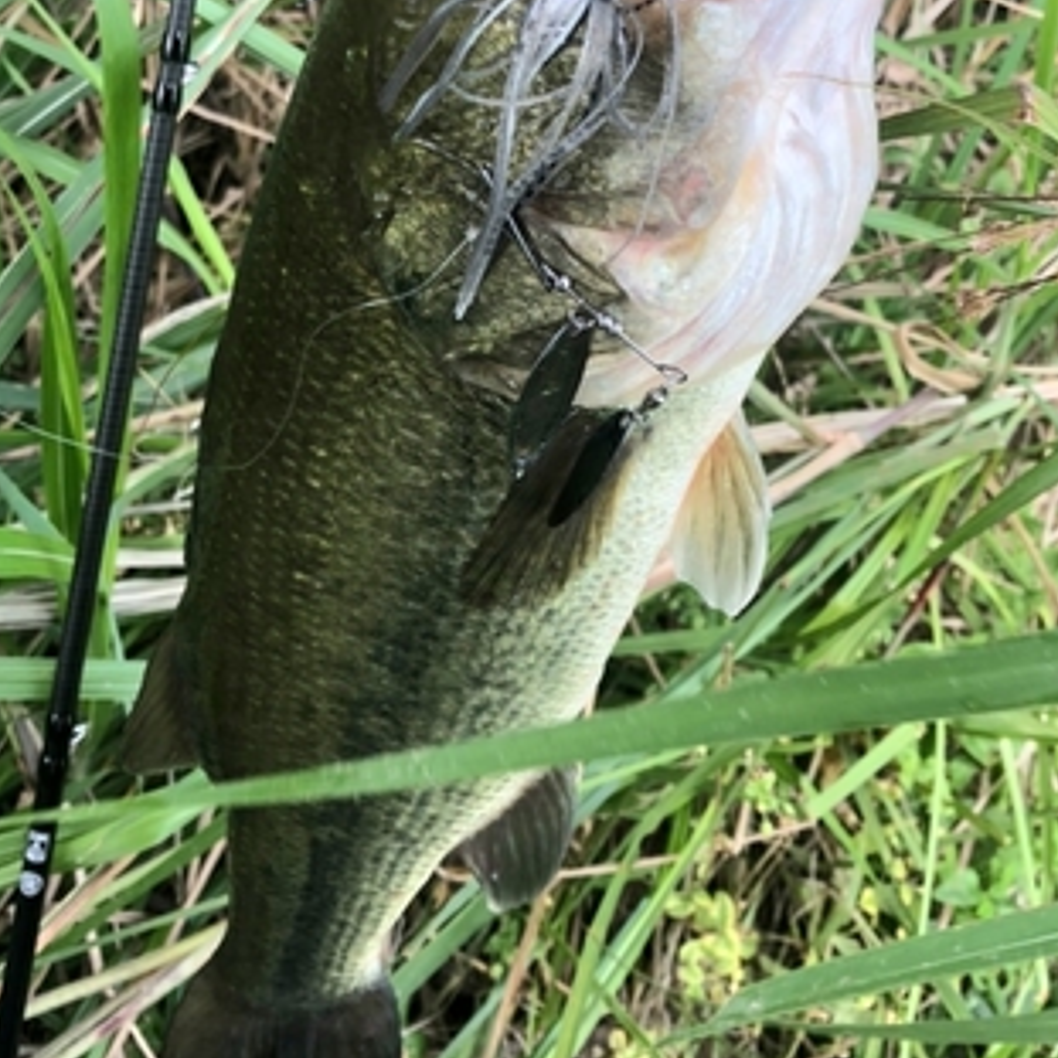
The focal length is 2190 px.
Q: Estimate the distance between the camera and the lure blade at pixel [549, 392].
A: 0.452 meters
Q: What is the distance between the camera and the point at [345, 641]?
A: 0.523 meters
Q: i need the depth for the point at [416, 69]
A: 0.442 meters
Q: Checking: how far is the point at [335, 171] from my camera right now?
A: 0.466 meters
Q: Please determine how far apart the lure blade at pixel [549, 392] and the point at [409, 11] are.
A: 0.082 meters
Q: What's the range from the camera to the point at [409, 11]?
A: 0.440 meters
Q: what is distance between the point at [345, 641] and the point at [416, 69]
A: 0.151 meters
